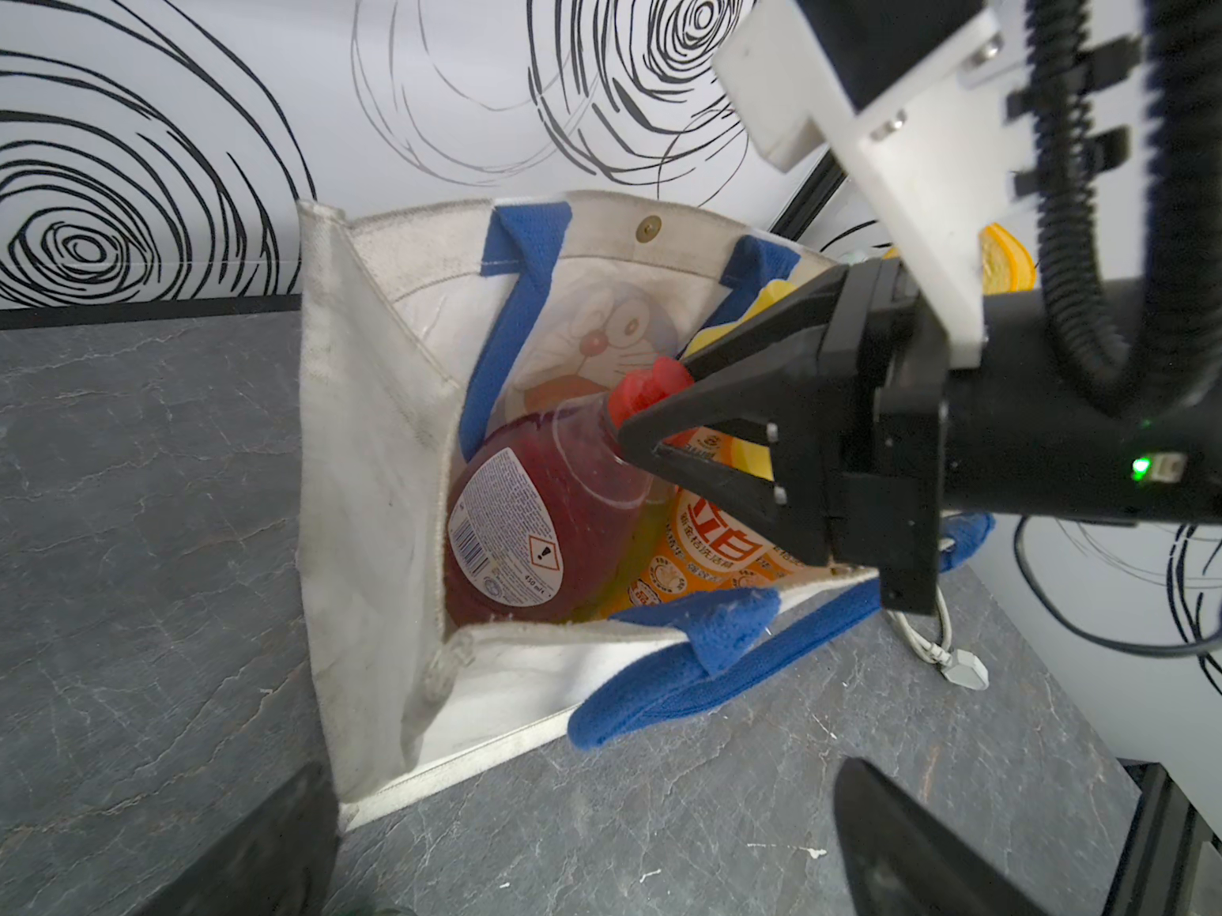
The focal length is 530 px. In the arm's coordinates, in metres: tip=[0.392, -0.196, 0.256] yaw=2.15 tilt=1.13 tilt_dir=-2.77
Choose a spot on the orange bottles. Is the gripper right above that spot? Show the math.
Orange bottles: pixel (718, 550)
Where the gripper would land: (397, 850)
Gap right in the picture ≈ 0.118 m
Gap up in the picture ≈ 0.116 m
Picture right, in the arm's axes = (cos(yaw), sin(yaw)) = (cos(2.15), sin(2.15)) = (-0.547, 0.837)
Picture up, in the arm's axes = (-sin(yaw), cos(yaw)) = (-0.837, -0.547)
Move = gap right * picture right + gap up * picture up = 0.118 * (-0.547, 0.837) + 0.116 * (-0.837, -0.547) = (-0.162, 0.035) m
New position = tip + move = (0.392, -0.196) + (-0.162, 0.035) = (0.230, -0.161) m
Length of the move = sqrt((-0.162)^2 + 0.035^2) = 0.166 m
Lined up (within 0.02 m)? 0.166 >= 0.02, so no
